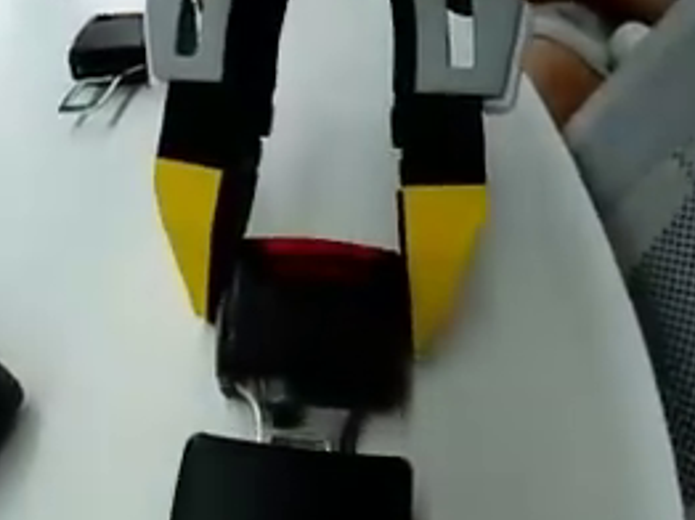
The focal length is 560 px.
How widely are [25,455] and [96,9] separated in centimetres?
30.4

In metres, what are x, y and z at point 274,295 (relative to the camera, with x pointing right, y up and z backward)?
(-0.019, -0.010, -0.149)

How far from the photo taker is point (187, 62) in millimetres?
145

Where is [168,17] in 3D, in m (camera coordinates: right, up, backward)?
(-0.046, 0.070, -0.142)

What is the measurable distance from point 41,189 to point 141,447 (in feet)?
0.401

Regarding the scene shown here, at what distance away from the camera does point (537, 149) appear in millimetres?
246

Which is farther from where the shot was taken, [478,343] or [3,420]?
[478,343]

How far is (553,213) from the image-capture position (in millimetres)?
218

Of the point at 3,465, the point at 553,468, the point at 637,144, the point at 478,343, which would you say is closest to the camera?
the point at 3,465

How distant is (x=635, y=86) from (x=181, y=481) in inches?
10.13

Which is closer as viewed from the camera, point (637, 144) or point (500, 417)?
point (500, 417)

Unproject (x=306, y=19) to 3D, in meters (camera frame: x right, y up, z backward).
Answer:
(-0.019, 0.143, -0.311)

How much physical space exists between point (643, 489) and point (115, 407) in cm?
16.0

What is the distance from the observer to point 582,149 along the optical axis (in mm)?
268

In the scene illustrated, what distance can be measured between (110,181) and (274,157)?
0.213 ft

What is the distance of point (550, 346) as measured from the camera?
17.5 centimetres

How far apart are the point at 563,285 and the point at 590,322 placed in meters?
0.017

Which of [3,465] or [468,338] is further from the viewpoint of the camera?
[468,338]

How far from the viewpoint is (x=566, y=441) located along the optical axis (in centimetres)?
15.3

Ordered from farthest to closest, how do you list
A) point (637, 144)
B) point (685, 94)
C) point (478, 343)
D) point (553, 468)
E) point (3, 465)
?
point (637, 144)
point (685, 94)
point (478, 343)
point (553, 468)
point (3, 465)

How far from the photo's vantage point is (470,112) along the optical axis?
0.136m

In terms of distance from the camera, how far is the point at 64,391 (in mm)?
144

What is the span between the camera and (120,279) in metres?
0.173
